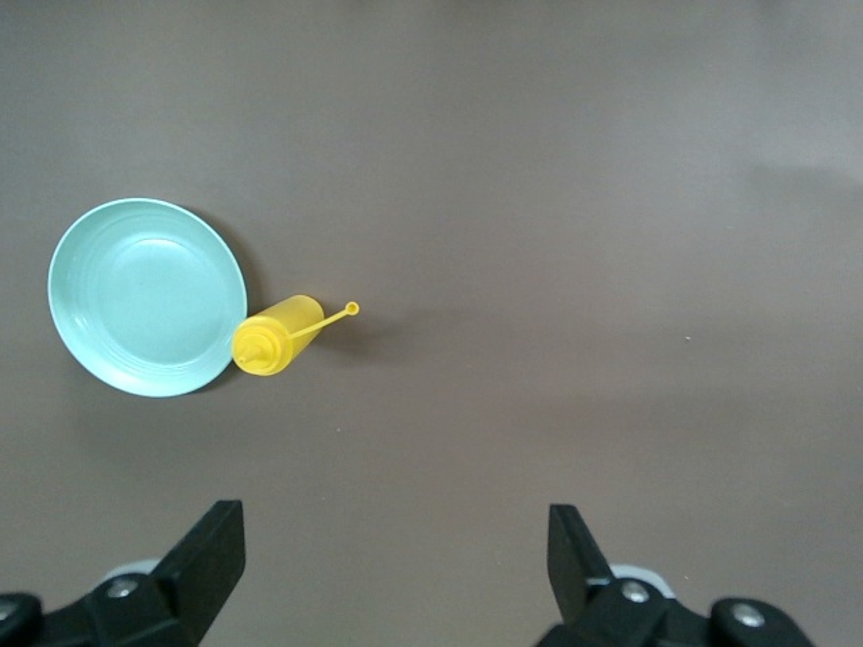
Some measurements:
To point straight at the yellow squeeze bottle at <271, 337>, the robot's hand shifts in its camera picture up.
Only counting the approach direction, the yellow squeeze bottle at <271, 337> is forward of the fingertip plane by 23.3 cm.
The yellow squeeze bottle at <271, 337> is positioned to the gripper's left.
